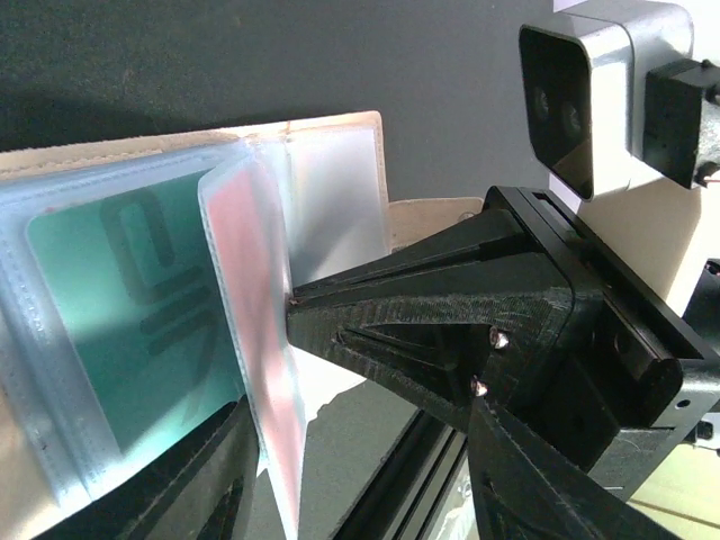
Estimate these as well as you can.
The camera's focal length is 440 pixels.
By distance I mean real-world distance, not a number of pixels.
- Distance (the point at (x=203, y=515), the point at (x=344, y=411)): 4.9 inches.
- the point at (x=344, y=411) z distance from camera: 7.4 inches.
- range the point at (x=48, y=520) to the point at (x=428, y=417): 9.0 inches.
